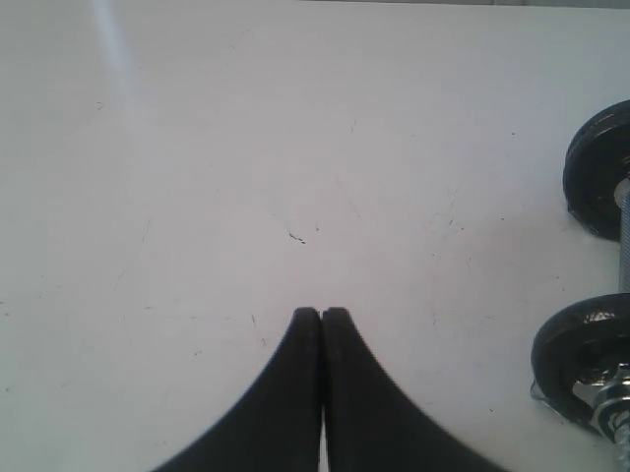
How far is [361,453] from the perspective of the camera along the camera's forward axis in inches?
2.45

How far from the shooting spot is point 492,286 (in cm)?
29.4

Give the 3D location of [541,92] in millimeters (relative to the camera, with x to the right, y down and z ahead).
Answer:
(224, -119, 478)

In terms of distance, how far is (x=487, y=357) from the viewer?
0.844 ft

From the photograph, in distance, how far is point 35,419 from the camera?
0.758 ft

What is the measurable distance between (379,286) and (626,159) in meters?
0.167

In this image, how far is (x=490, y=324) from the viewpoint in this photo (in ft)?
0.896

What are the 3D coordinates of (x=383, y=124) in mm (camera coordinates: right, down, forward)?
(63, -81, 436)

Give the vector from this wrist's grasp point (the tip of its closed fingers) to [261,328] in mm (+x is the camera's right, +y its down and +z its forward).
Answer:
(-30, 32, 149)

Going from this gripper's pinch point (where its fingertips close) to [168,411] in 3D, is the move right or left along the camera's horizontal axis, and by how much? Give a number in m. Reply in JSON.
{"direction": "left", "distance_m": 0.071}

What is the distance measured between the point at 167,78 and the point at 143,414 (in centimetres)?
36.4

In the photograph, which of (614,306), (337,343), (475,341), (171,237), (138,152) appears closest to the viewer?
(337,343)

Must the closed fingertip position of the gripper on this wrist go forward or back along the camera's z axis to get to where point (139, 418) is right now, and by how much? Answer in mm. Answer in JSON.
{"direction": "forward", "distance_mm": 112}

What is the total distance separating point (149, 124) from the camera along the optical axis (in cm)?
43.3

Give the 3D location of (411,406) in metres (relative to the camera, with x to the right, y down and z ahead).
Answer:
(0.015, 0.029, 0.074)

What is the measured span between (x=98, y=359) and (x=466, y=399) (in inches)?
7.39

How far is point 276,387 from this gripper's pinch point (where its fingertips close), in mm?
40

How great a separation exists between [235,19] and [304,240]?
413 millimetres

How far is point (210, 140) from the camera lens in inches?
16.31

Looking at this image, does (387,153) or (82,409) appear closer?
(82,409)

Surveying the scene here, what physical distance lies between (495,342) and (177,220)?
215 mm

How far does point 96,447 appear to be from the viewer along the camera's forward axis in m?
0.221

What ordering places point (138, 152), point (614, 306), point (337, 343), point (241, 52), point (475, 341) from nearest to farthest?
point (337, 343), point (614, 306), point (475, 341), point (138, 152), point (241, 52)

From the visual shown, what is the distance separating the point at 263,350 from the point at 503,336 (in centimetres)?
13.1

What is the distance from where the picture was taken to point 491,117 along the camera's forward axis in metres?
0.445

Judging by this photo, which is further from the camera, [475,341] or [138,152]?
[138,152]

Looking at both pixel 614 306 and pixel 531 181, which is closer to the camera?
pixel 614 306
